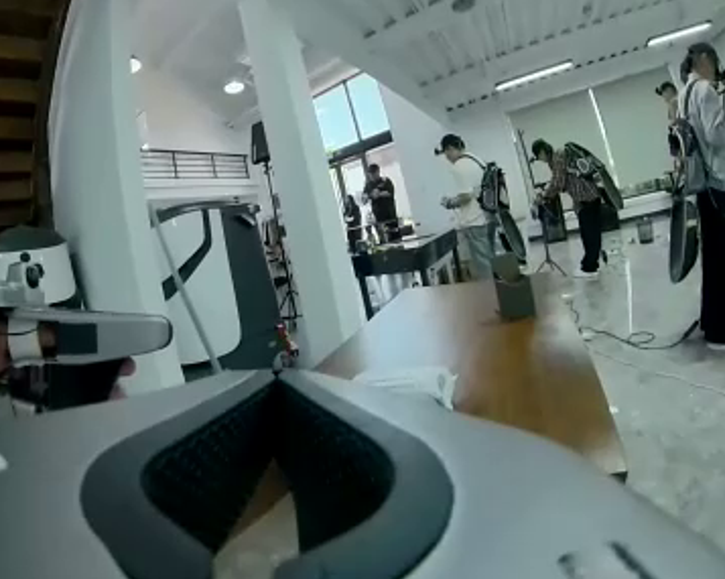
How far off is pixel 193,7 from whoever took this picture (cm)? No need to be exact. About 285 centimeters.
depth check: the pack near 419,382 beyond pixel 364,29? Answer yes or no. no
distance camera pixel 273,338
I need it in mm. Depth: 1718 millimeters.
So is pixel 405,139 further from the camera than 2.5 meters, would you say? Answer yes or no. yes
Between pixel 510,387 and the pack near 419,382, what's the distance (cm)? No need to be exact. My estimate is 17 centimeters.
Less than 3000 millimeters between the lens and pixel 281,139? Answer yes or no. yes
